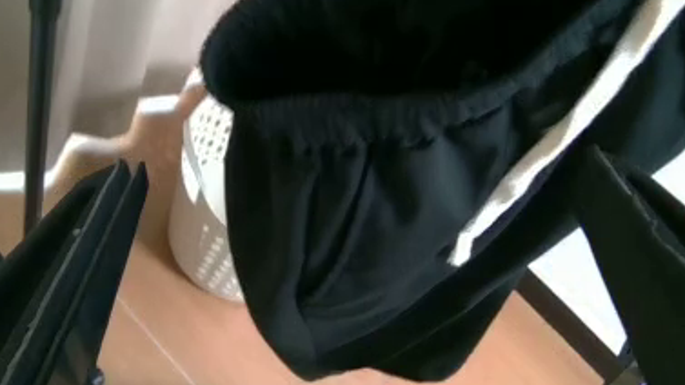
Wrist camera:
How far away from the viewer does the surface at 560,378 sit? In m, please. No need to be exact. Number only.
1.54
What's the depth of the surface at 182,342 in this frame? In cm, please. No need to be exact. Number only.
116
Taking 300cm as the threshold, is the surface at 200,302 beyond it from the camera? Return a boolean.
false
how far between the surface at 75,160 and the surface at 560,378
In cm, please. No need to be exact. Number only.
129
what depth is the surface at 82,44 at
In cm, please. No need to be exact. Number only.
96
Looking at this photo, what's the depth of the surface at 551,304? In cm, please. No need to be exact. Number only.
156
